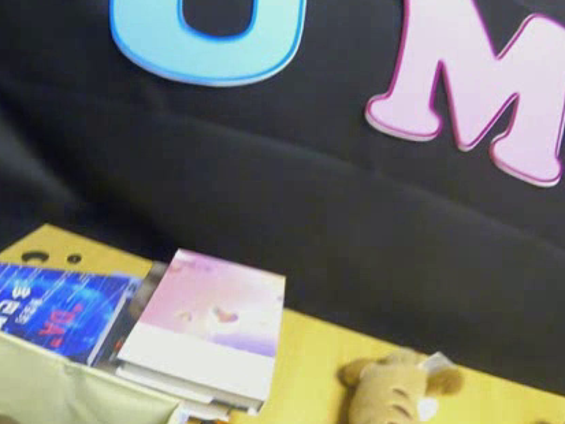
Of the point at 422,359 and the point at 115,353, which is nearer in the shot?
the point at 115,353

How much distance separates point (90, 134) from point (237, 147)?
26.8 cm

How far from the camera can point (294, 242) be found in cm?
76.0

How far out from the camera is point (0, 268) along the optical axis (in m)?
0.528

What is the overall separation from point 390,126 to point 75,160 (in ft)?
1.834

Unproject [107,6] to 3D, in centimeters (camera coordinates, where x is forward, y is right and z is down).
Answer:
(64.2, -25.2, -40.5)

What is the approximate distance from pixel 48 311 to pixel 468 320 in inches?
27.64

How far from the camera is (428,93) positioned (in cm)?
64.2

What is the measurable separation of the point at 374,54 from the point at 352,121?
0.406 feet

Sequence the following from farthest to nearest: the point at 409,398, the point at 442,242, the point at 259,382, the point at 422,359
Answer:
the point at 442,242, the point at 422,359, the point at 409,398, the point at 259,382

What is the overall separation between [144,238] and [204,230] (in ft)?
0.407

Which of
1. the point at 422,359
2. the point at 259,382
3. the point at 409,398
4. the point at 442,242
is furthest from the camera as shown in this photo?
the point at 442,242

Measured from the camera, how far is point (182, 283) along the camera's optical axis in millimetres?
546

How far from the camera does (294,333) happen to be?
0.658m

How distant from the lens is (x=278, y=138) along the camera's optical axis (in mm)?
701

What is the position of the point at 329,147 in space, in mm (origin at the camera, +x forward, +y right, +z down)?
(694, 77, -113)

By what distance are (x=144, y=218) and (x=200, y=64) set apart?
0.332 metres

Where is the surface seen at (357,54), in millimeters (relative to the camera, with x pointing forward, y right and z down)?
(635, 132, -264)

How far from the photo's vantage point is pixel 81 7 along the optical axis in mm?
646

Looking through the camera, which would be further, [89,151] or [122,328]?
[89,151]

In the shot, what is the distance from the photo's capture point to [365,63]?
63.9 cm

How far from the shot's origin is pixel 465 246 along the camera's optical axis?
71.9cm

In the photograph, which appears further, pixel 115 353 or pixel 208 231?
pixel 208 231
